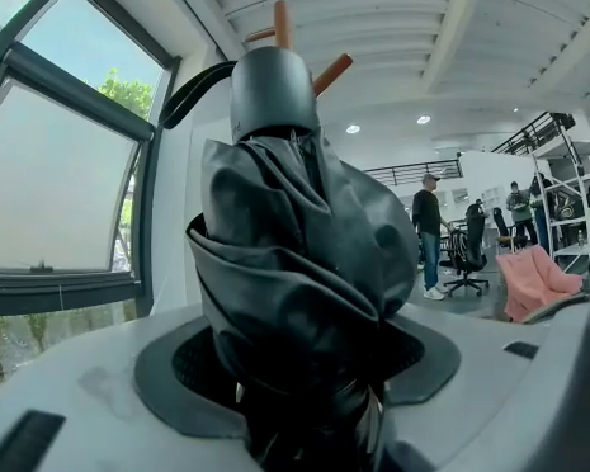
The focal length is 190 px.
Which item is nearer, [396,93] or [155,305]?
[155,305]

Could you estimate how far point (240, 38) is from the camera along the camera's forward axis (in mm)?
1034

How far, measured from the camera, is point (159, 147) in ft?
2.840

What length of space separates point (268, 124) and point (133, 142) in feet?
3.999

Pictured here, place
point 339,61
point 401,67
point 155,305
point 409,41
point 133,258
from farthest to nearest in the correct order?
1. point 401,67
2. point 409,41
3. point 133,258
4. point 155,305
5. point 339,61

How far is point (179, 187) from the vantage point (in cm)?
81.0

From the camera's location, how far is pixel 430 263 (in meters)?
2.295

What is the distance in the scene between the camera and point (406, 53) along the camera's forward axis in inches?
46.72

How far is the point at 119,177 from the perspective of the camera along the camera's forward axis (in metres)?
0.789

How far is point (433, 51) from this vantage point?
1071mm

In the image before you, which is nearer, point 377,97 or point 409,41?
point 409,41

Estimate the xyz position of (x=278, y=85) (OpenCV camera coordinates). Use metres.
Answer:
(-0.007, -0.066, 0.068)

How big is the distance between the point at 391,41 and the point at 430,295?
9.731ft

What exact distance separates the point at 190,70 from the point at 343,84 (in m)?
1.605

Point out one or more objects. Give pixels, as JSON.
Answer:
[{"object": "umbrella", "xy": [302, 246]}]

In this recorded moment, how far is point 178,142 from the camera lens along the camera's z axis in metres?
0.828

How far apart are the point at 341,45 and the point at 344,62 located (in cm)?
177.3

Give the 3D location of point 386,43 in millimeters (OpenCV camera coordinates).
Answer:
(843, -1680, 1096)
